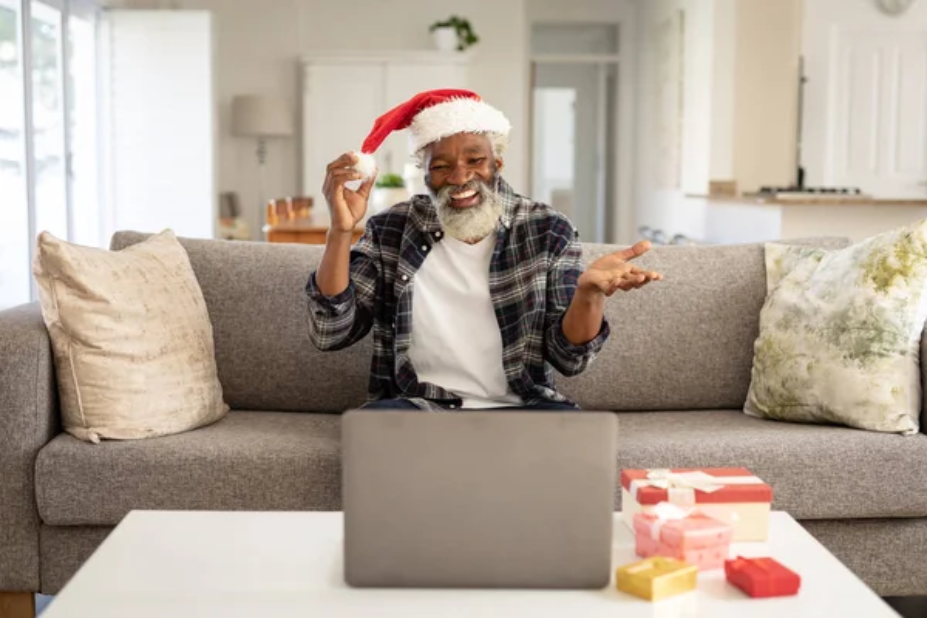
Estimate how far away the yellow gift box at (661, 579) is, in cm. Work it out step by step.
Endpoints: (616, 587), (697, 569)
Physical span ≈ 9.8 cm
Span in pixels = √((697 − 616)² + (587 − 569)²) = 83 px
Focal length ≈ 1220 px
Distance from the camera = focal length × physical span ÷ span in pixels = 1220 × 9.8 ÷ 83 = 144.0 cm
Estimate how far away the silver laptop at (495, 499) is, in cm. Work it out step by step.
Endpoints: (342, 499), (615, 499)
Physical span ≈ 32.1 cm
Span in pixels = 615 − 342 = 273 px
Distance from the camera = focal length × physical span ÷ span in pixels = 1220 × 32.1 ÷ 273 = 143.5 cm
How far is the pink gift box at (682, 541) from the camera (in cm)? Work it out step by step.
Endpoints: (632, 524), (730, 546)
Physical span ≈ 12.7 cm
Span in pixels = √((730 − 632)² + (546 − 524)²) = 100 px
Distance from the camera = focal length × physical span ÷ span in pixels = 1220 × 12.7 ÷ 100 = 154.9 cm
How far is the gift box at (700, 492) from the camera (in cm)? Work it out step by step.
Endpoints: (621, 504), (771, 504)
Physical span ≈ 20.6 cm
Span in pixels = 771 − 621 = 150 px
Distance from the camera = focal length × physical span ÷ span in pixels = 1220 × 20.6 ÷ 150 = 167.5 cm
